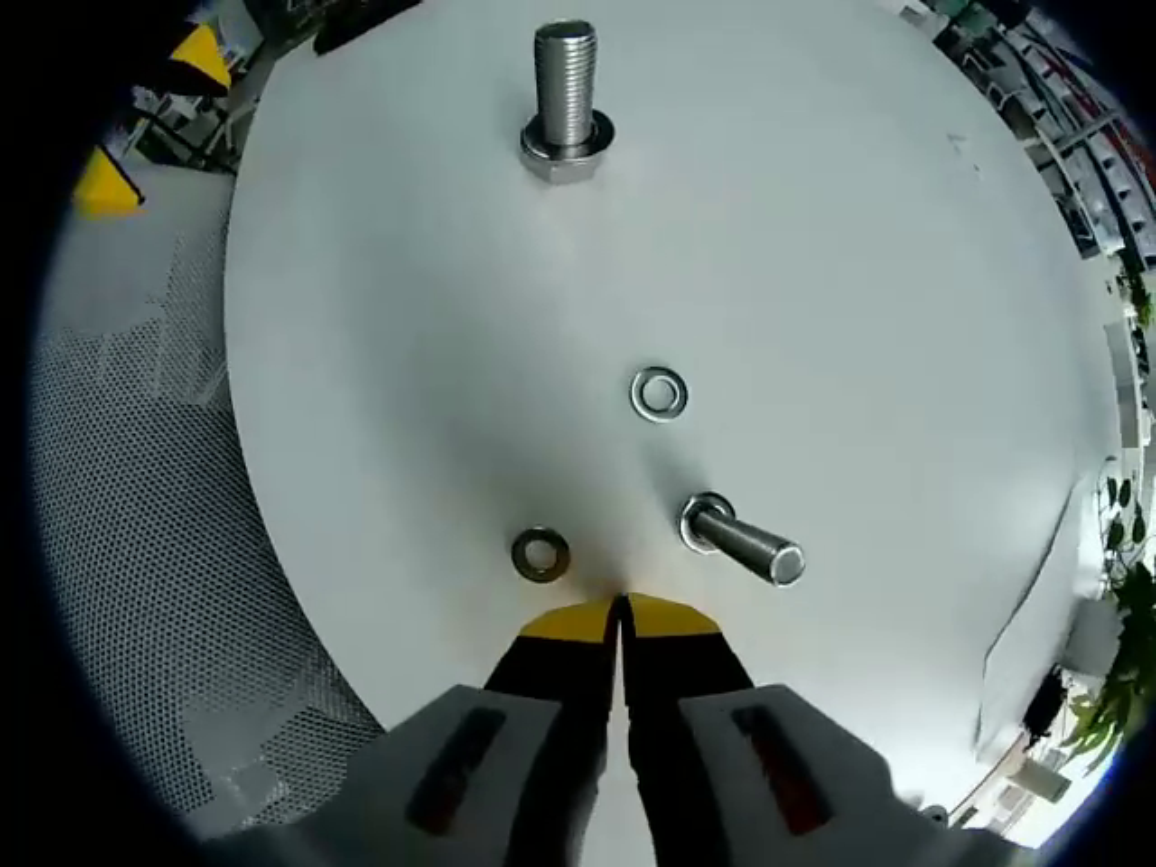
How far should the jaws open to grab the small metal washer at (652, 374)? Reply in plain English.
Width-wise, the small metal washer at (652, 374) comes in at 1.9 cm.

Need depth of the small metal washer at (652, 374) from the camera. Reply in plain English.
In camera coordinates, the small metal washer at (652, 374) has a depth of 12.7 cm.

